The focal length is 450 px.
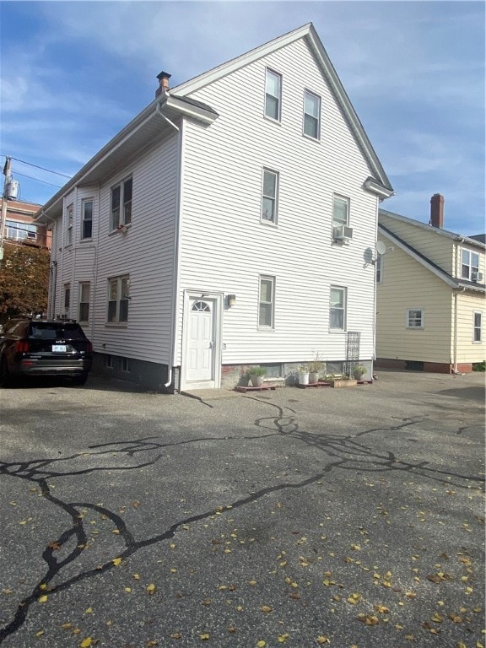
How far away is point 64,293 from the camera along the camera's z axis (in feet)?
60.0

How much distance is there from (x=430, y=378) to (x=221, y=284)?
1043cm

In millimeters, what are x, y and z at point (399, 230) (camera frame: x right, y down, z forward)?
(8067, -4805, 23000)

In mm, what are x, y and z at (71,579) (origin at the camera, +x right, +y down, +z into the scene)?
(-1122, 1668, 2916)

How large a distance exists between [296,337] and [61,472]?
9.44m

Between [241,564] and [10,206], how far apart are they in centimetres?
4268

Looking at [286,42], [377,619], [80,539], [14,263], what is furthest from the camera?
[14,263]

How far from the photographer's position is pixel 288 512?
4.07 metres

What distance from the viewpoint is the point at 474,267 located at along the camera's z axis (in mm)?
22062

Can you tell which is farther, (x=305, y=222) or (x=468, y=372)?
(x=468, y=372)

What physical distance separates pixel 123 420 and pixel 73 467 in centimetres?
252

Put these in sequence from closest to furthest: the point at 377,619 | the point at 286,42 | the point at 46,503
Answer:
the point at 377,619 < the point at 46,503 < the point at 286,42

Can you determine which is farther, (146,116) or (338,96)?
(338,96)

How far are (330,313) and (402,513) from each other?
428 inches

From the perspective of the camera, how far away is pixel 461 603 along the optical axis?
2852mm

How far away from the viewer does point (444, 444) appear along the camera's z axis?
6.89 metres

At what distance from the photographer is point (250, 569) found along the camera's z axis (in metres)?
3.11

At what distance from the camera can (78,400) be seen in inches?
370

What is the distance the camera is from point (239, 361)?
473 inches

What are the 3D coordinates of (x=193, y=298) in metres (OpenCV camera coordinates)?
(-1.23, -0.64, 11.12)

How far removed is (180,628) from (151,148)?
12.0 metres

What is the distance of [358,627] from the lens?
2582mm

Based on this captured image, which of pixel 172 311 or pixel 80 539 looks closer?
pixel 80 539
